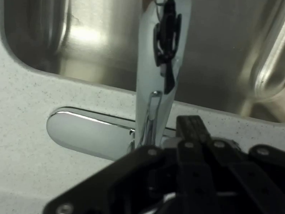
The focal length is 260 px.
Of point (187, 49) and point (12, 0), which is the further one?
point (187, 49)

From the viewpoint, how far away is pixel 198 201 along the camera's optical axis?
0.08 m

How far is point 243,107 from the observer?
426 mm

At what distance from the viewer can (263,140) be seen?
339 mm

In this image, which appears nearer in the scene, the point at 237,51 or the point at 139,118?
the point at 139,118

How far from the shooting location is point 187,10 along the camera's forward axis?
0.13 m

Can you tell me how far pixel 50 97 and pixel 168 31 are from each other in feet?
0.75

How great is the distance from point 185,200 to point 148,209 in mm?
39

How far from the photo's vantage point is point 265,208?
80 mm

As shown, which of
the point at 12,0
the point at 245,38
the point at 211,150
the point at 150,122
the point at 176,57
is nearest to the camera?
the point at 211,150

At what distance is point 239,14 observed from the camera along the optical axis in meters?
0.41

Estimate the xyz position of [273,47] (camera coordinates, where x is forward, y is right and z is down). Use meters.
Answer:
(0.413, 0.204, -0.093)

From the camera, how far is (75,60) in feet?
1.39

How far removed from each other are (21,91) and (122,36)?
0.630 feet

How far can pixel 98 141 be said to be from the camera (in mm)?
330

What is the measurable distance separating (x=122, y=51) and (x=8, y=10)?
0.622 feet

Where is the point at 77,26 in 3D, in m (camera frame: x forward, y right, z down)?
(0.429, -0.106, -0.133)

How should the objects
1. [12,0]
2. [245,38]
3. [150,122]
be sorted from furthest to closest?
[245,38], [12,0], [150,122]

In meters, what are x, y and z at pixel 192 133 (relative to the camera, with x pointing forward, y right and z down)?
(0.142, 0.027, 0.014)

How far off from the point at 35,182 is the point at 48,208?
33.7cm

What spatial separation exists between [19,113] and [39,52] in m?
0.10

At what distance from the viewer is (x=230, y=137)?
338 millimetres

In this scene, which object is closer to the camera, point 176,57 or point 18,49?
point 176,57
